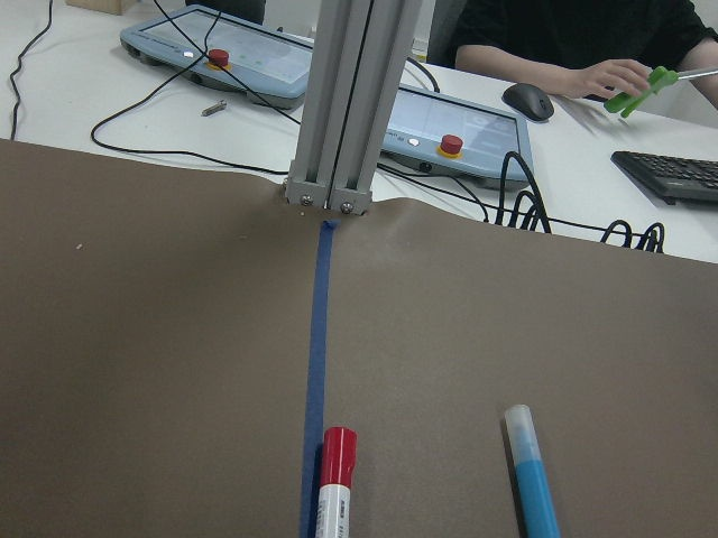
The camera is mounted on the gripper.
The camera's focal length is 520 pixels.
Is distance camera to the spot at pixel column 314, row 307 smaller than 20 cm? No.
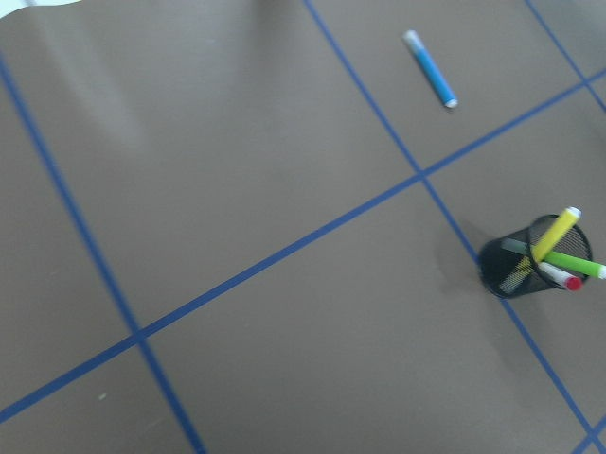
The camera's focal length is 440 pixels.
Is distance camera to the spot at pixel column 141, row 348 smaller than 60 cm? Yes.
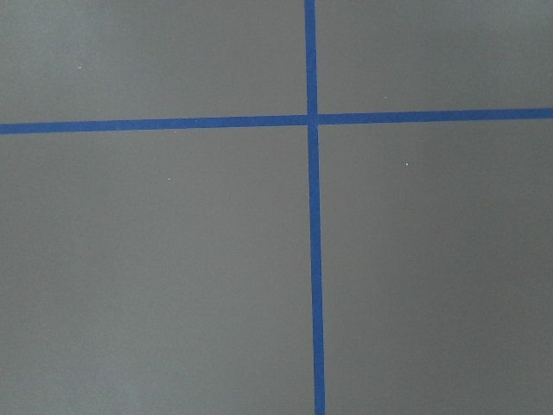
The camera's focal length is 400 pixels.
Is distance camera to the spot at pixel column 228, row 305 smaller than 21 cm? No.
